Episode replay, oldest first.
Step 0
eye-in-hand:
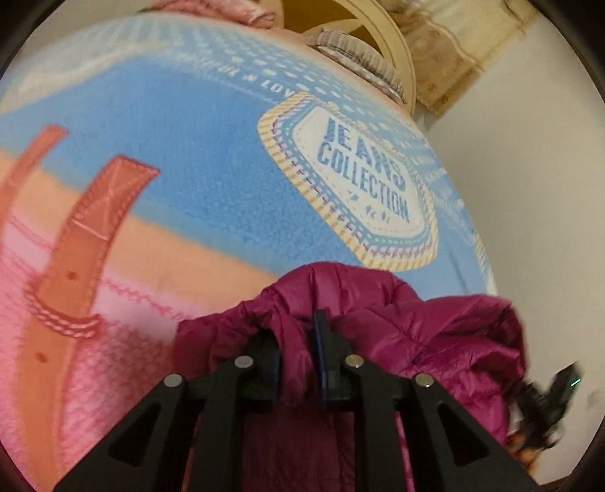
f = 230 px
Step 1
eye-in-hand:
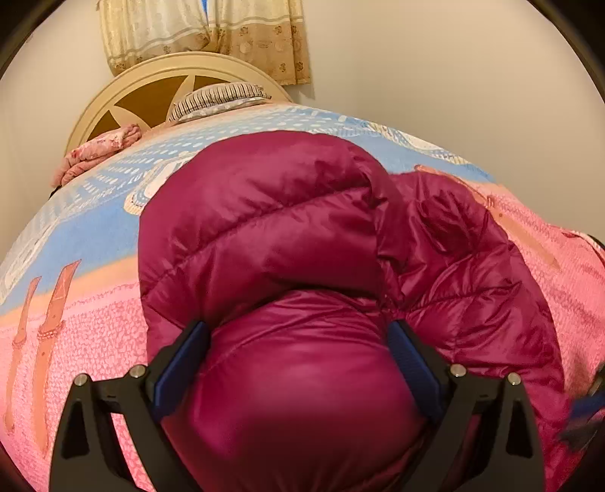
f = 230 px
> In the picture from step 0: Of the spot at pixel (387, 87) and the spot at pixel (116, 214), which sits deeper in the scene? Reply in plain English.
Of the spot at pixel (387, 87) and the spot at pixel (116, 214), the more distant from the viewpoint is the spot at pixel (387, 87).
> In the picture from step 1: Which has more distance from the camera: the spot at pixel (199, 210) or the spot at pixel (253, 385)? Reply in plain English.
Between the spot at pixel (253, 385) and the spot at pixel (199, 210), the object deeper in the scene is the spot at pixel (199, 210).
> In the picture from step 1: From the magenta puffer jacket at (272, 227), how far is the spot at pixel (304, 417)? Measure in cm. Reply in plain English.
The direct distance between the magenta puffer jacket at (272, 227) and the spot at pixel (304, 417) works out to 8.7 cm.
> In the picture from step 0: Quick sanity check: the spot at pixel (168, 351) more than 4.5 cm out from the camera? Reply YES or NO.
YES
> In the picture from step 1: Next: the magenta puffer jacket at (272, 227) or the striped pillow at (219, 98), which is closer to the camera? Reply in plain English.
Weighing the magenta puffer jacket at (272, 227) against the striped pillow at (219, 98) for camera distance, the nearer is the magenta puffer jacket.
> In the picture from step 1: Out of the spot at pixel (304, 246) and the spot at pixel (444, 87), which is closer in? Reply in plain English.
The spot at pixel (304, 246) and the spot at pixel (444, 87) differ in depth, and the closer of them is the spot at pixel (304, 246).
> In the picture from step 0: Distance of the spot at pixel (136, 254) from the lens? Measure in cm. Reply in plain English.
The scene depth at the spot at pixel (136, 254) is 11.2 cm.
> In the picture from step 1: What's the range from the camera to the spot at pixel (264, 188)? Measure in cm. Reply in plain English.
Measured from the camera, the spot at pixel (264, 188) is 11.1 cm away.
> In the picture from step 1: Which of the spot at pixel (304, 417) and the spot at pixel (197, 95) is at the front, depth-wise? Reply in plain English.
Weighing the spot at pixel (304, 417) against the spot at pixel (197, 95) for camera distance, the nearer is the spot at pixel (304, 417).
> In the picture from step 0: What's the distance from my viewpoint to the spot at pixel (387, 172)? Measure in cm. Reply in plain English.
The distance between the camera and the spot at pixel (387, 172) comes out to 33.6 cm.
